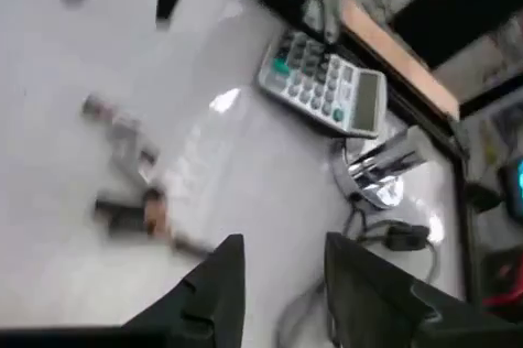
### How should the jaws travel relative to themselves to get to the calculator?
Right: 8.3 cm, up: 2.3 cm and forward: 32.7 cm

